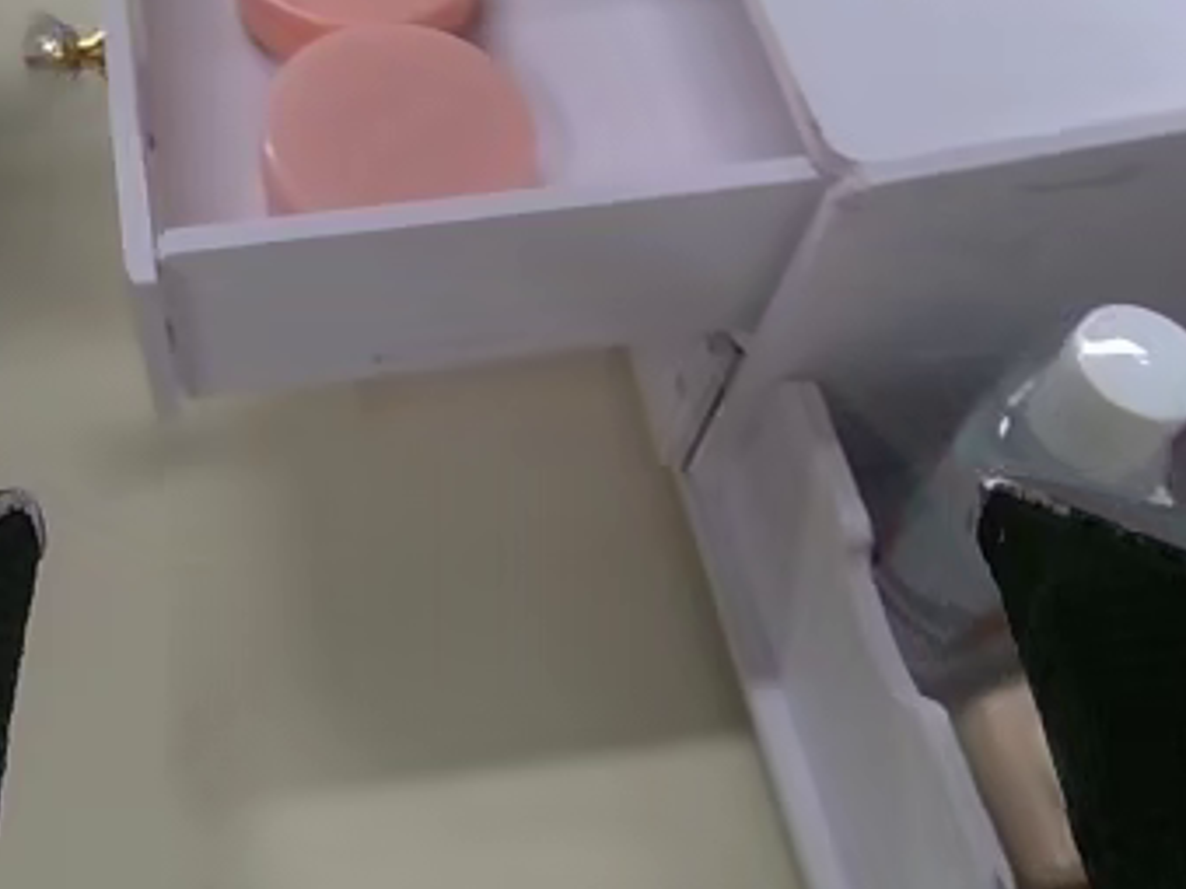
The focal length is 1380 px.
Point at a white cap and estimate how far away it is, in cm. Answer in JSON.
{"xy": [1124, 383], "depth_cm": 21.5}
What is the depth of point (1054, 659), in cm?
9.5
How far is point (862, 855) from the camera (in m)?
0.258
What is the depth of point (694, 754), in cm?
29.5
